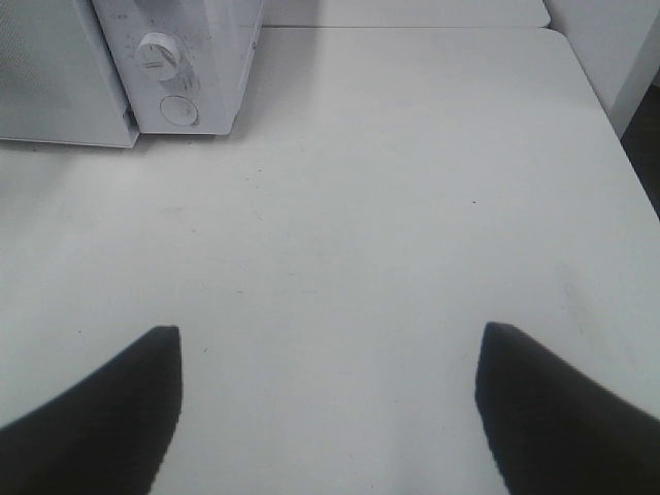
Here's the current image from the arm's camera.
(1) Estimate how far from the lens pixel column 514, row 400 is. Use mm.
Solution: About 101 mm
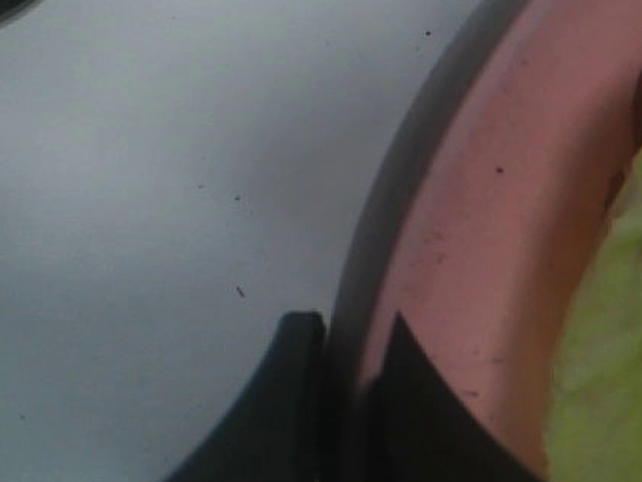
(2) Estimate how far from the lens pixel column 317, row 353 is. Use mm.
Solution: About 104 mm
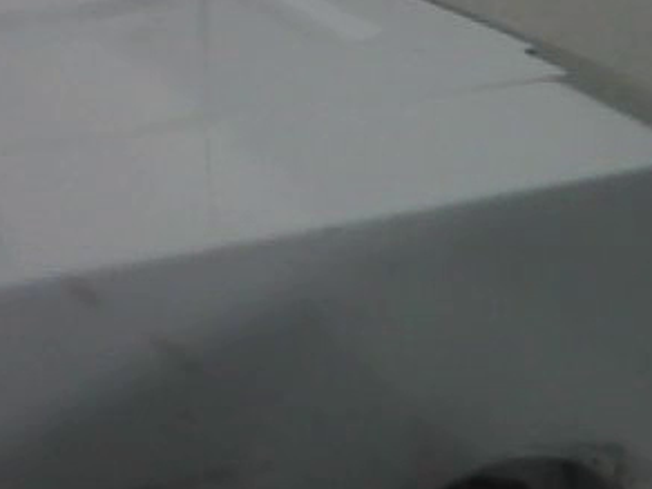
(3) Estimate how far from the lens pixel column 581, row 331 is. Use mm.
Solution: About 105 mm
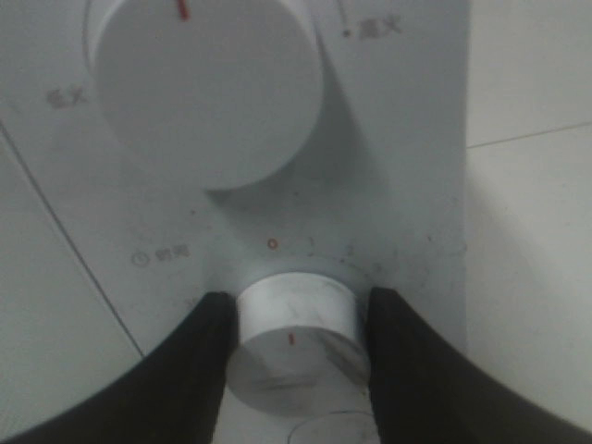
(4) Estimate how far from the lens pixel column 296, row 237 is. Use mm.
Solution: About 110 mm
